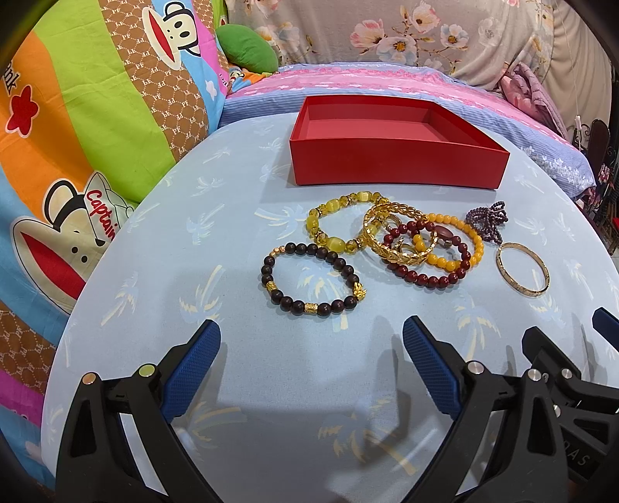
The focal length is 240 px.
the point at (x=138, y=181) or the point at (x=115, y=247) nearer camera ... The point at (x=115, y=247)
distance camera to the point at (x=253, y=436) ... 3.6 inches
the point at (x=171, y=298) distance from viewpoint ... 6.0 inches
farther object (the point at (x=137, y=176) | the point at (x=500, y=327)) ... The point at (x=137, y=176)
depth at the point at (x=300, y=133) ... 10.2 inches
